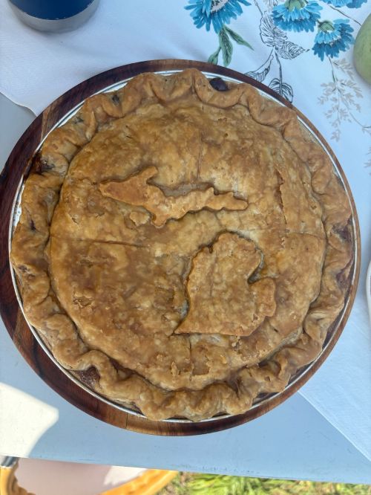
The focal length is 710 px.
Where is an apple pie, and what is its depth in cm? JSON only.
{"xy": [183, 244], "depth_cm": 50.2}
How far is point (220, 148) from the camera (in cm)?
50.8
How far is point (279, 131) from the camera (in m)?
0.533
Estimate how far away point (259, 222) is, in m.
0.512
